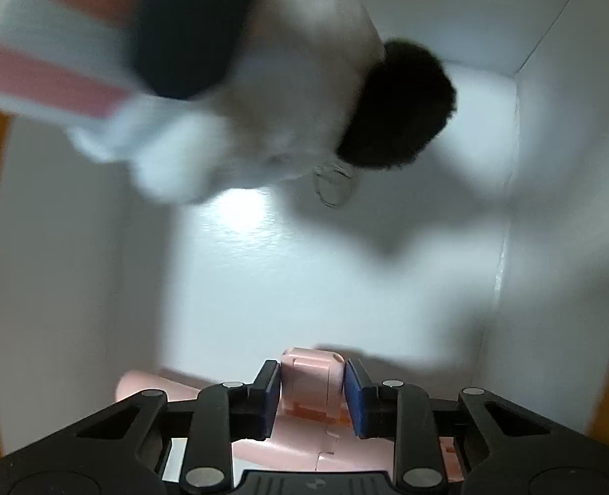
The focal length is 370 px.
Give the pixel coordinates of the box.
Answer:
(561, 197)

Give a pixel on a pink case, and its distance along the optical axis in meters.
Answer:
[313,381], 0.135 meters

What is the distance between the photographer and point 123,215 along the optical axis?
194mm

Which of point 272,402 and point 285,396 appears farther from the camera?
point 285,396

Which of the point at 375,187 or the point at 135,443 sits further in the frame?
the point at 375,187

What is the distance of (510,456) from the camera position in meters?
0.06

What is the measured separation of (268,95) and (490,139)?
0.13 meters

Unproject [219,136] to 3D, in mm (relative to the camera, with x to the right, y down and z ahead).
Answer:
(-15, -20, 64)

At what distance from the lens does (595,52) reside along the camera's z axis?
86 millimetres

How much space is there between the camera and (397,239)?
0.16 metres

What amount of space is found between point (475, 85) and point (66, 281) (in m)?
0.22

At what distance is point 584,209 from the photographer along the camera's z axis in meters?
0.10

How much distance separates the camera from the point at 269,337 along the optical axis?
17.0cm

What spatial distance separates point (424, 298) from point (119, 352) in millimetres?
173

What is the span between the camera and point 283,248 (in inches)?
6.67

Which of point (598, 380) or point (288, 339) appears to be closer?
point (598, 380)

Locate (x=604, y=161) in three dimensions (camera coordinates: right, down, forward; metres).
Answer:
(0.093, -0.030, 0.086)

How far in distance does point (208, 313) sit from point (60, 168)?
0.10m

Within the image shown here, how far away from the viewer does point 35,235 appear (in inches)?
5.52
